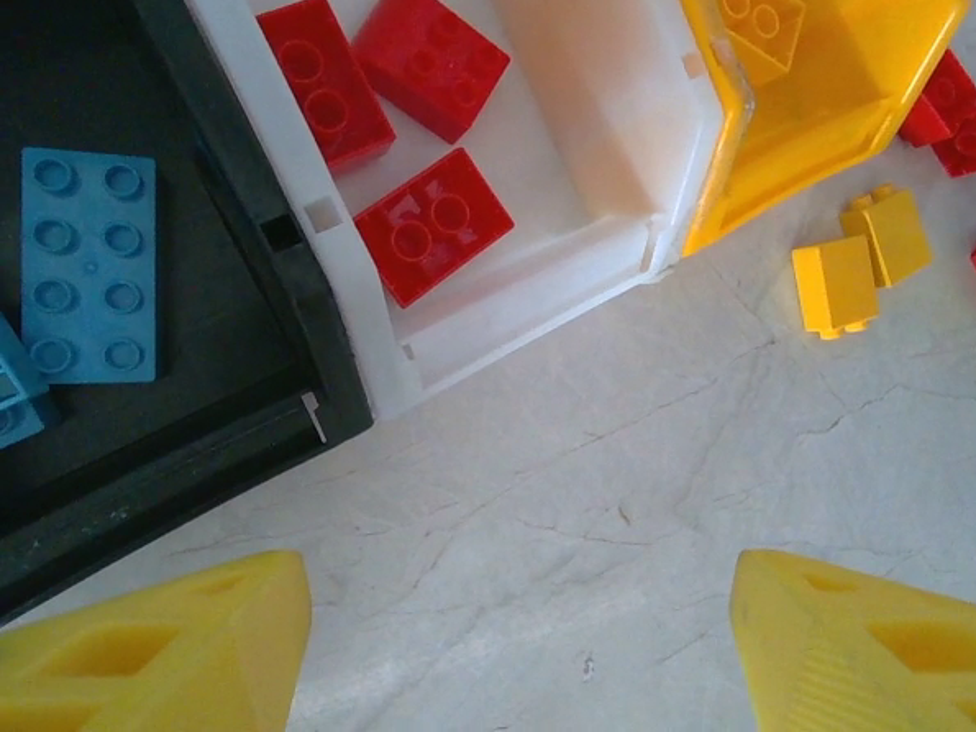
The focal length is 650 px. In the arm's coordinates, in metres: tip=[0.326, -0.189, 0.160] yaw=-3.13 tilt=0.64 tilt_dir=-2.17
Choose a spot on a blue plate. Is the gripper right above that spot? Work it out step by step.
Blue plate: at (91, 265)
Spot straight below the gripper: (359, 465)
Offset right in the image ~ -0.077 m
Offset up in the image ~ 0.061 m
Image right, in the arm's axes = (cos(yaw), sin(yaw)) = (cos(-3.13), sin(-3.13)) = (-1.000, -0.012)
Image up, in the arm's axes = (-sin(yaw), cos(yaw)) = (0.012, -1.000)
Move = offset right * image right + offset up * image up = -0.077 * (-1.000, -0.012) + 0.061 * (0.012, -1.000) = (0.078, -0.060) m
New position = tip + move = (0.326, -0.189) + (0.078, -0.060) = (0.404, -0.249) m
Distance to move = sqrt(0.078**2 + (-0.060)**2) = 0.098 m
Lined up (within 0.02 m)? 0.098 >= 0.02, so no
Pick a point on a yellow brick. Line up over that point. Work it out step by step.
Yellow brick: at (755, 2)
Spot straight below the gripper: (359, 465)
Offset right in the image ~ 0.149 m
Offset up in the image ~ 0.179 m
Image right, in the arm's axes = (cos(yaw), sin(yaw)) = (cos(-3.13), sin(-3.13)) = (-1.000, -0.012)
Image up, in the arm's axes = (-sin(yaw), cos(yaw)) = (0.012, -1.000)
Move = offset right * image right + offset up * image up = 0.149 * (-1.000, -0.012) + 0.179 * (0.012, -1.000) = (-0.147, -0.181) m
New position = tip + move = (0.326, -0.189) + (-0.147, -0.181) = (0.179, -0.370) m
Distance to move = sqrt((-0.147)**2 + (-0.181)**2) = 0.233 m
Lined up before moving (within 0.02 m)? 0.233 >= 0.02, so no
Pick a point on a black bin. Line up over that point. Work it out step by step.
Black bin: at (304, 355)
Spot straight below the gripper: (359, 465)
Offset right in the image ~ -0.023 m
Offset up in the image ~ 0.035 m
Image right, in the arm's axes = (cos(yaw), sin(yaw)) = (cos(-3.13), sin(-3.13)) = (-1.000, -0.012)
Image up, in the arm's axes = (-sin(yaw), cos(yaw)) = (0.012, -1.000)
Move = offset right * image right + offset up * image up = -0.023 * (-1.000, -0.012) + 0.035 * (0.012, -1.000) = (0.023, -0.035) m
New position = tip + move = (0.326, -0.189) + (0.023, -0.035) = (0.349, -0.224) m
Distance to move = sqrt(0.023**2 + (-0.035)**2) = 0.042 m
Lined up before moving (within 0.02 m)? 0.042 >= 0.02, so no
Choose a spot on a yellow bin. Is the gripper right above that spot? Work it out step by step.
Yellow bin: at (853, 92)
Spot straight below the gripper: (359, 465)
Offset right in the image ~ 0.191 m
Offset up in the image ~ 0.145 m
Image right, in the arm's axes = (cos(yaw), sin(yaw)) = (cos(-3.13), sin(-3.13)) = (-1.000, -0.012)
Image up, in the arm's axes = (-sin(yaw), cos(yaw)) = (0.012, -1.000)
Move = offset right * image right + offset up * image up = 0.191 * (-1.000, -0.012) + 0.145 * (0.012, -1.000) = (-0.189, -0.147) m
New position = tip + move = (0.326, -0.189) + (-0.189, -0.147) = (0.137, -0.336) m
Distance to move = sqrt((-0.189)**2 + (-0.147)**2) = 0.239 m
Lined up (within 0.02 m)? 0.239 >= 0.02, so no
